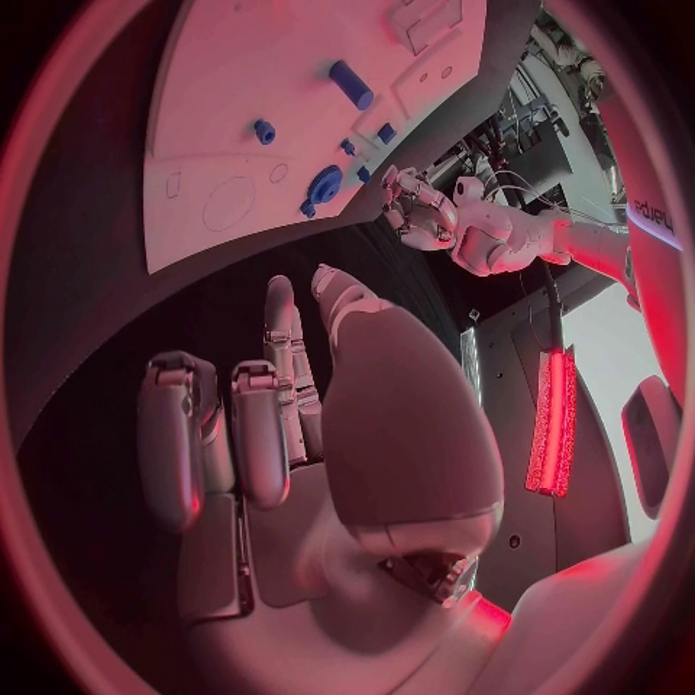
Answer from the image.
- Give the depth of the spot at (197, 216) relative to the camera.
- Around 14.5 centimeters
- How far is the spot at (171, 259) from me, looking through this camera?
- Around 15.8 centimeters
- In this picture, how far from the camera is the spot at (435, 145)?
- Around 39.5 centimeters
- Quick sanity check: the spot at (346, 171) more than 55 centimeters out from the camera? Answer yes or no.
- No
